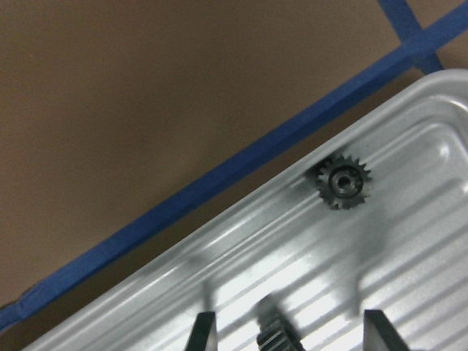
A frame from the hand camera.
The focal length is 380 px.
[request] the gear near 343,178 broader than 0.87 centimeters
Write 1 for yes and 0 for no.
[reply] 1
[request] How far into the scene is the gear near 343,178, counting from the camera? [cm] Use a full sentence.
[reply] Judging by eye, the gear near 343,178 is 15 centimeters from the camera.
